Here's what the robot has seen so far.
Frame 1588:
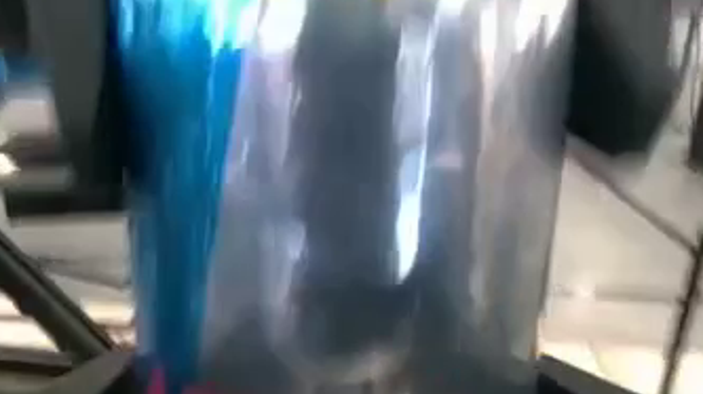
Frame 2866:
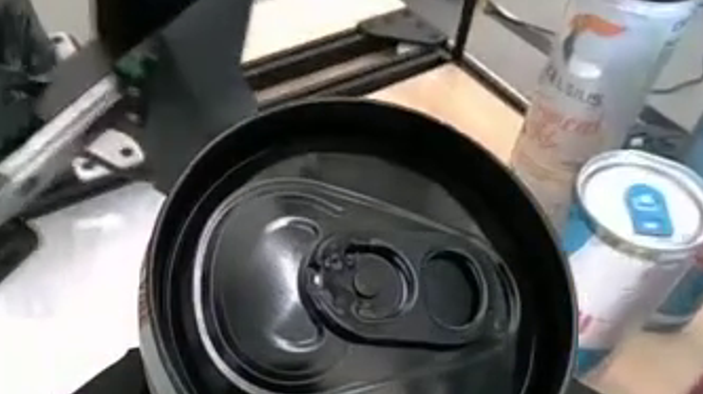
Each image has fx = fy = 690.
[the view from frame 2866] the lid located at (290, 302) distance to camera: 8.3 centimetres
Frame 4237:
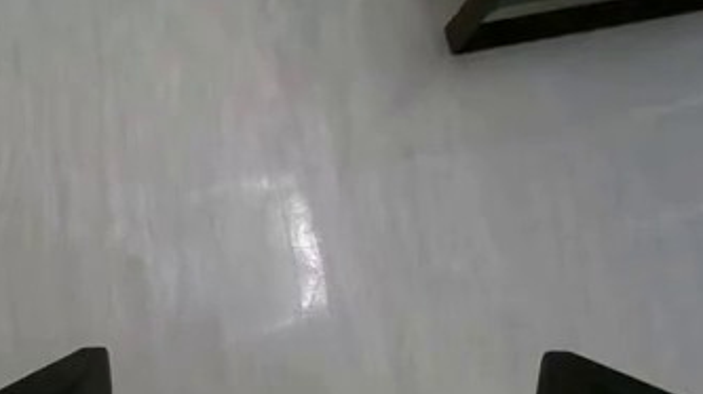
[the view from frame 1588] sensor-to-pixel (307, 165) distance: 7.3 centimetres
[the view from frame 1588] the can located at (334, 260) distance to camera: 7.4 centimetres
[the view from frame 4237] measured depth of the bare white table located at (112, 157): 24.7 centimetres
